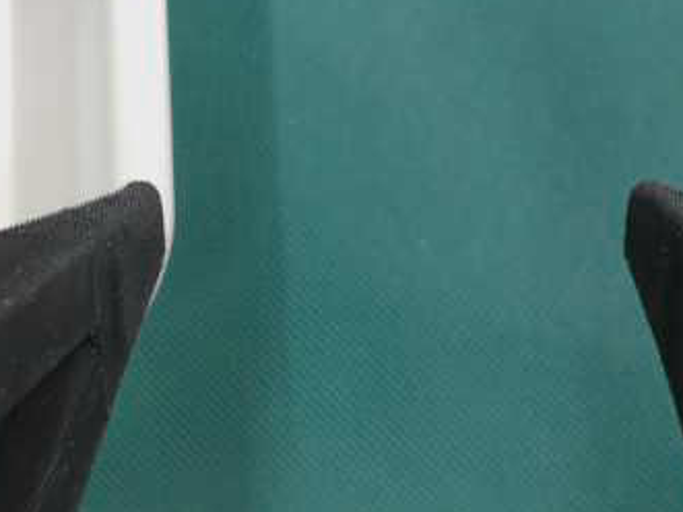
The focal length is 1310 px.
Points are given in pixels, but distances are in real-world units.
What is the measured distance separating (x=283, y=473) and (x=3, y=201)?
0.08 meters

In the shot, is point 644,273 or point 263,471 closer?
point 644,273

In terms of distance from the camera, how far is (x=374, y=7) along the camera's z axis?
0.26m

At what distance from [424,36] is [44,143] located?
0.08 metres

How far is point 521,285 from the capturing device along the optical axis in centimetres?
24.8

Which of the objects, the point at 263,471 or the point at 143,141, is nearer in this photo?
the point at 143,141

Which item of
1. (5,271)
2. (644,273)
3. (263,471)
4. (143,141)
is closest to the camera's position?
(5,271)

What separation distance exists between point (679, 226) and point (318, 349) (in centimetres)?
11.9

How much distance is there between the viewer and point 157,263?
6.62 inches

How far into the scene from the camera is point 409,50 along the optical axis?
25.9 centimetres

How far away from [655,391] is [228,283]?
0.270 feet

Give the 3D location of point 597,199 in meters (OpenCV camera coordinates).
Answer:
(0.049, -0.011, 0.250)

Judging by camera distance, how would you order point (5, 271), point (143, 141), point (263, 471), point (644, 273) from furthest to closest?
1. point (263, 471)
2. point (143, 141)
3. point (644, 273)
4. point (5, 271)

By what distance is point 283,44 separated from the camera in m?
0.26

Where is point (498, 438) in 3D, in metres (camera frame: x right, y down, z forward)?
(0.029, 0.033, 0.243)

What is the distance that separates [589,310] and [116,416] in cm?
9.1

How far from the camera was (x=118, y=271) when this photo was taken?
153 mm

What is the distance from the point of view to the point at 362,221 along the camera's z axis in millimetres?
253

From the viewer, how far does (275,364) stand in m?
0.25

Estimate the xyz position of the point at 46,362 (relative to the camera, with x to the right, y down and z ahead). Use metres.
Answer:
(-0.030, 0.011, 0.133)

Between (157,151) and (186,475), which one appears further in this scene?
(186,475)

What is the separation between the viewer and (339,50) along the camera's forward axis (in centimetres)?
26.0

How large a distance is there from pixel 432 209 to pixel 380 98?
25 mm
